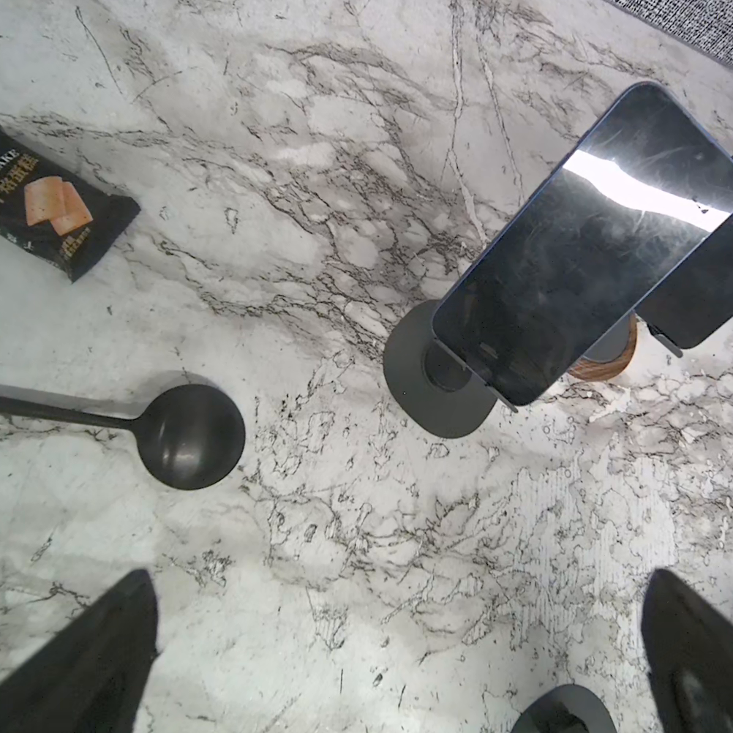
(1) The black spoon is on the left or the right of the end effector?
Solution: left
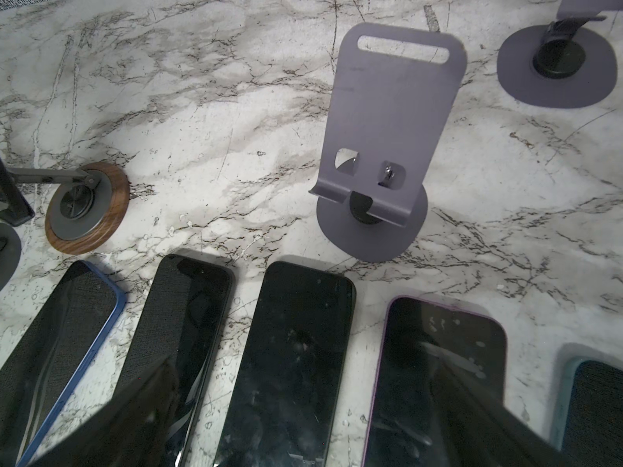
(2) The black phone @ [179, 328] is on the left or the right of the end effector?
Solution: left
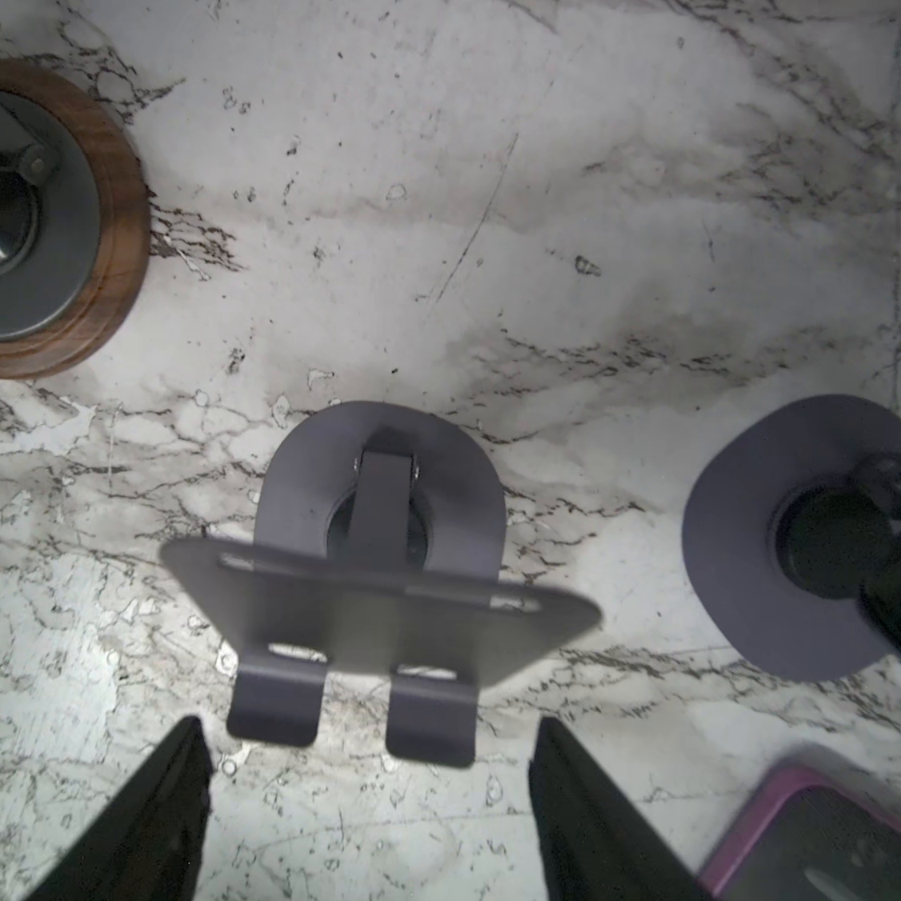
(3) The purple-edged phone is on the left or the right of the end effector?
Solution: right
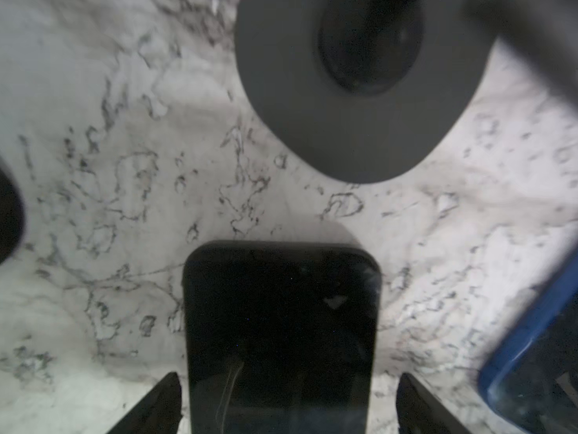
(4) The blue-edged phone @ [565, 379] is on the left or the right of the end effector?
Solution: right
